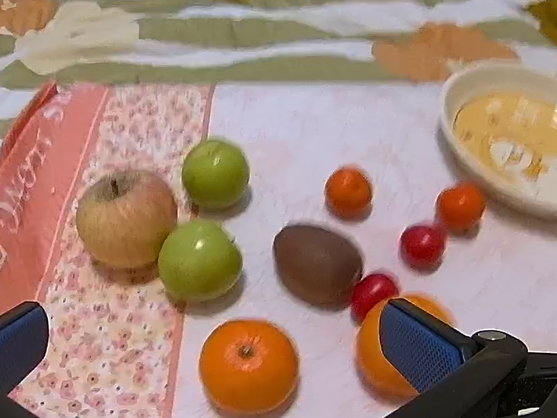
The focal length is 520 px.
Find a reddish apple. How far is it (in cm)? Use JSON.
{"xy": [126, 219], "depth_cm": 33.9}
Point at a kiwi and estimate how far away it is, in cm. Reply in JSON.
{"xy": [317, 266], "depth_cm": 32.8}
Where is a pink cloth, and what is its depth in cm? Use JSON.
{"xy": [292, 124], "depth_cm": 47.3}
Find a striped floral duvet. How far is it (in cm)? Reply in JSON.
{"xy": [222, 12], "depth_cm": 96.2}
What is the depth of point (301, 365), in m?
0.314
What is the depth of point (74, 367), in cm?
32.7
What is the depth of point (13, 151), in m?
0.435
